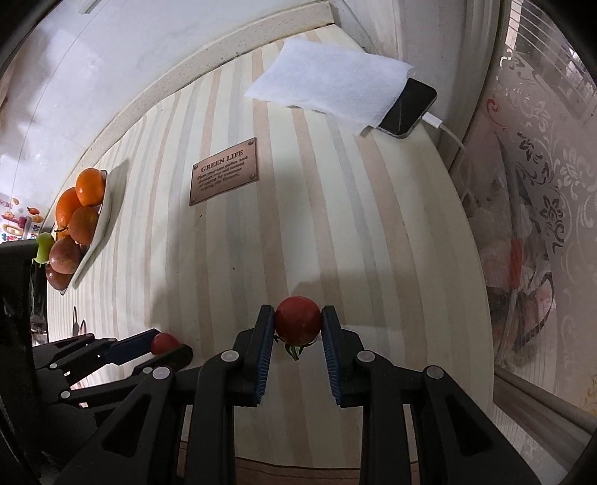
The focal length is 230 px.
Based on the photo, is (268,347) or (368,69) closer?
(268,347)

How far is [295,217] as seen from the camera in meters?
0.157

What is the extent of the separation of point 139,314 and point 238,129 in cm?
21.2

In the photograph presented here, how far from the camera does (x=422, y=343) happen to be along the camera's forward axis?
0.115 m

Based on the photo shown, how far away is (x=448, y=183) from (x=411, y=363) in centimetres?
11.9

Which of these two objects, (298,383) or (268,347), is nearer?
(268,347)

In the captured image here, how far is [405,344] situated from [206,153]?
23.5 centimetres

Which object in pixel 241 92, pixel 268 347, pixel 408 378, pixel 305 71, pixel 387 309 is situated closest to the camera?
pixel 408 378

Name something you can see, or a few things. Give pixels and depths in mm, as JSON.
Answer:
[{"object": "stemmed cherry tomato", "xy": [297, 320], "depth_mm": 109}]

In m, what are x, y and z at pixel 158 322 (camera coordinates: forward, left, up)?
(0.182, 0.131, -0.065)

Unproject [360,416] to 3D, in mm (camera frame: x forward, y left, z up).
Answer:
(116, -40, -103)

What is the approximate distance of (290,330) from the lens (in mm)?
109

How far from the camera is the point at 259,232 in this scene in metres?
0.164

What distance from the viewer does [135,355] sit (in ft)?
0.461

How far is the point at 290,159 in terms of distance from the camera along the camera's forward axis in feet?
0.554

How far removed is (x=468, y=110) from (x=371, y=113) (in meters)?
0.201

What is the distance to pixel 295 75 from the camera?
0.571ft

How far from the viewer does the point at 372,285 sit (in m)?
0.132
